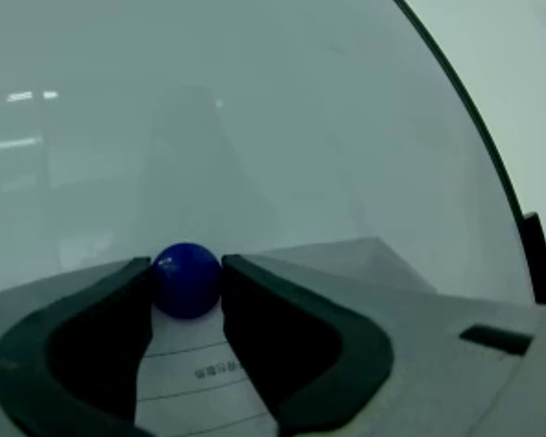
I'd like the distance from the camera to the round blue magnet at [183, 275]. 11.0 centimetres
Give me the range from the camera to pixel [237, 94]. 14.4 centimetres
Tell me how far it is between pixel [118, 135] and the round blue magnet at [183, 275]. 6.9 centimetres
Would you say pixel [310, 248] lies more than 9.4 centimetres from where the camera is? yep
